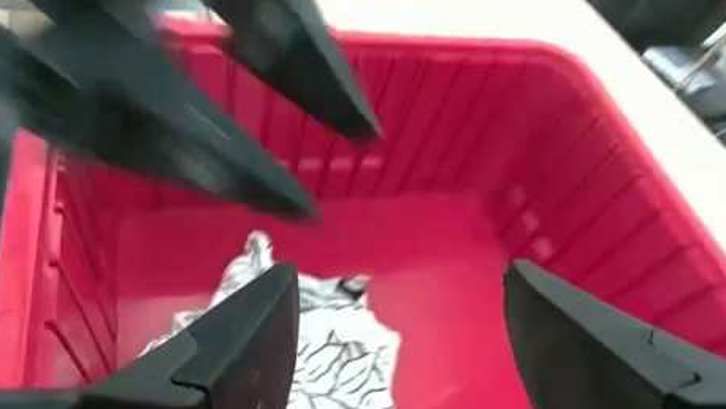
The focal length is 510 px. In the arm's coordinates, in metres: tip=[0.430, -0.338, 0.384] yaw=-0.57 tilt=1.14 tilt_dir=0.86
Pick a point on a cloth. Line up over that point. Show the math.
Cloth: at (346, 349)
Spot straight below the gripper: below the picture
Error right in the picture ≈ 0.074 m
Error up in the picture ≈ 0.140 m
Picture right, in the arm's axes = (cos(yaw), sin(yaw)) = (cos(-0.57), sin(-0.57)) = (0.842, -0.540)
Picture up, in the arm's axes = (-sin(yaw), cos(yaw)) = (0.540, 0.842)
Move = error right × picture right + error up × picture up = 0.074 × (0.842, -0.540) + 0.140 × (0.540, 0.842) = (0.138, 0.078) m
Goal = tip + move = (0.430, -0.338) + (0.138, 0.078) = (0.568, -0.260) m
Distance to move = √(0.138² + 0.078²) = 0.159 m
Lined up to begin with (within 0.02 m)? 0.159 ≥ 0.02, so no
